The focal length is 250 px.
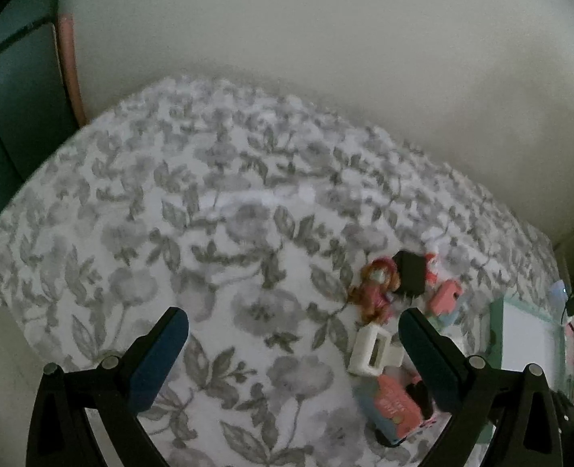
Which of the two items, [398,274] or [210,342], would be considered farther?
[398,274]

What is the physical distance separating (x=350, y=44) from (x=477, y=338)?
60.1cm

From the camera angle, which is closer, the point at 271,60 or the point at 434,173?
the point at 434,173

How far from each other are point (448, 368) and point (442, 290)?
0.264 meters

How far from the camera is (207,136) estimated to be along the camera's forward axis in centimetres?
40.1

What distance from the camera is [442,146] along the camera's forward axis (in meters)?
0.491

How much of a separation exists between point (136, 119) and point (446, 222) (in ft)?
2.107

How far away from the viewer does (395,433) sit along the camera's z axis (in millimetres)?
154

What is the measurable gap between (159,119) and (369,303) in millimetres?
500

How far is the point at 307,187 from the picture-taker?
13.51 inches

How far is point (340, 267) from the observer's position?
29.2 cm

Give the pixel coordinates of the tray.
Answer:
(531,340)

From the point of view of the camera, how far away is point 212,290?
253 millimetres

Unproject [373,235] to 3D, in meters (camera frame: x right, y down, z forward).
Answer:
(0.119, 0.002, 0.327)

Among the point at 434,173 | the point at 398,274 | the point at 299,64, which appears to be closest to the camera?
the point at 398,274

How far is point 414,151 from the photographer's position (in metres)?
0.478

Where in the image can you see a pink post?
(67, 62)

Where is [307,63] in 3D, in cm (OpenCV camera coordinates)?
(4.5, -39.9, 48.1)

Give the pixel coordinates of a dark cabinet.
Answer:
(3, 122)
